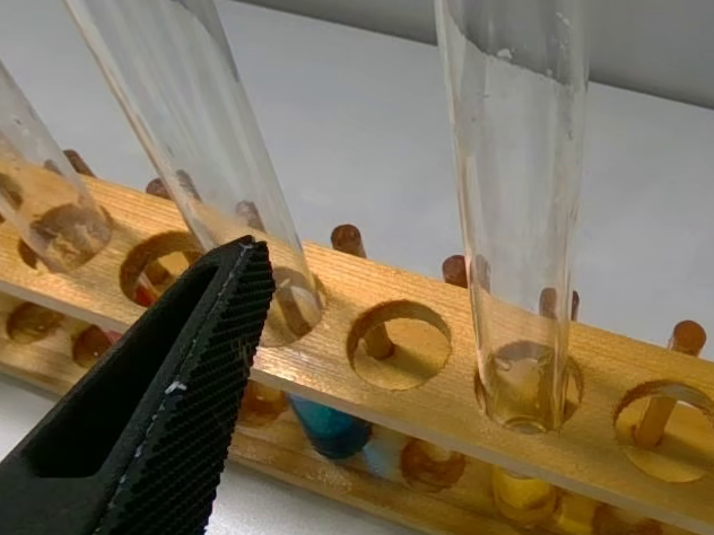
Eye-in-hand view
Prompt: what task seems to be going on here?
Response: handling test tubes in a rack

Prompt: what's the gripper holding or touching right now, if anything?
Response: it doesn't clearly seem to be holding anything, though its black finger is right up by one of the clear tubes.

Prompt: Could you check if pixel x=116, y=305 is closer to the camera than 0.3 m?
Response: Yes.

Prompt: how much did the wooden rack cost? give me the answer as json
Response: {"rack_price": null, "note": "can't tell from the photo"}

